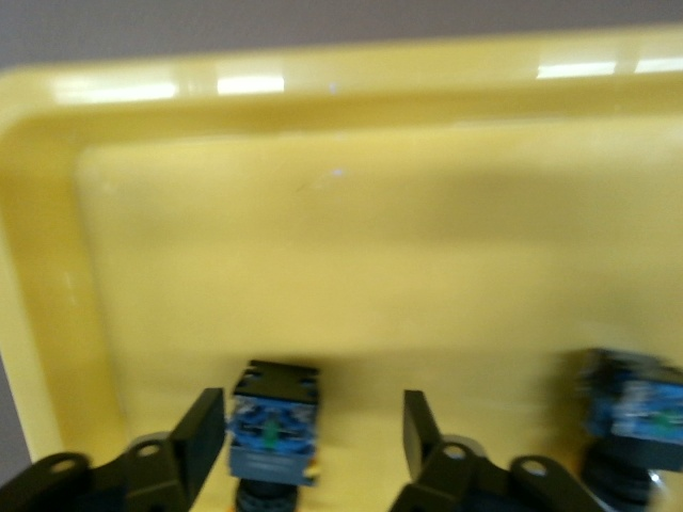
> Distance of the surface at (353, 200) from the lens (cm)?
16.8
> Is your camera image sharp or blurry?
Somewhat blurry
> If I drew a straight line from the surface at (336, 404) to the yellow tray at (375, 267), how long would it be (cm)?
6.9
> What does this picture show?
It shows a gripper's two black fingers over a yellow tray holding a couple of small black and blue components.
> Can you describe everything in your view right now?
A shiny yellow tray with raised edges fills most of the view, resting on a grey surface. Two black gripper fingers reach in from the bottom, with a small black and blue component between them. Another similar-looking component sits at the right edge, partly cut off.
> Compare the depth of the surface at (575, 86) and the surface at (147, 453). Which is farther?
surface at (575, 86)
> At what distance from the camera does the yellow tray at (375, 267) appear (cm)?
17.5
